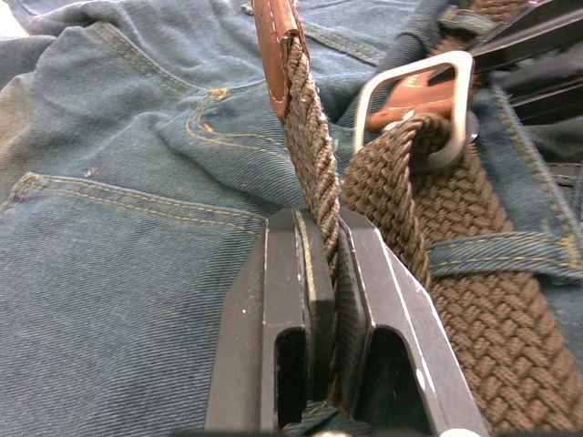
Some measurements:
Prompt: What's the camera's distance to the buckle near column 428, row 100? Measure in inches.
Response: About 4.8 inches.

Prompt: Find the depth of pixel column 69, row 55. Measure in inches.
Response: About 8.4 inches.

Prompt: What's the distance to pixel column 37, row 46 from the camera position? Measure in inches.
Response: About 8.9 inches.

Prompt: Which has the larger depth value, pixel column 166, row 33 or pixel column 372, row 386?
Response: Pixel column 166, row 33.

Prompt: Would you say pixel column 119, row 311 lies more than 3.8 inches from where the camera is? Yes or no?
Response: Yes.

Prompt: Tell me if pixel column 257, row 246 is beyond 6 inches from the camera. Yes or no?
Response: No.

